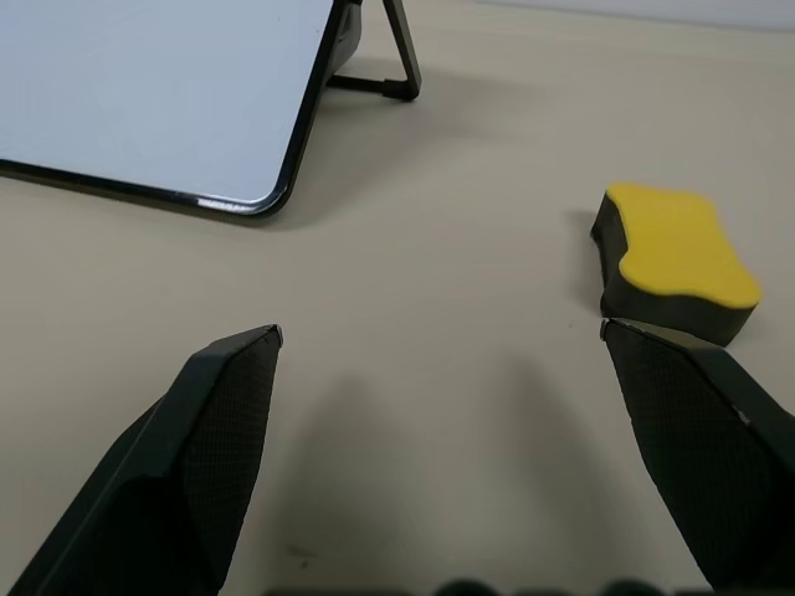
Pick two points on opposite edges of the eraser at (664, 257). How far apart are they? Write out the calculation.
True size: about 5.3 cm
Opposite edges: (593, 240), (756, 281)
Size in the image = sqrt((756 - 593)^2 + (281 - 240)^2) = 168 px
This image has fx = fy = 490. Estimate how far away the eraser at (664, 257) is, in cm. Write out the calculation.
Distance = focal length * true size / size in the image = 490 * 5.3 / 168 = 15.5 cm
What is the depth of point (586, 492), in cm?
11.0
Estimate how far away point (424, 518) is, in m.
0.107
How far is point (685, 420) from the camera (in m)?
0.076
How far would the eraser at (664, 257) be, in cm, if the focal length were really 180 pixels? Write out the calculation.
Distance = focal length * true size / size in the image = 180 * 5.3 / 168 = 5.7 cm
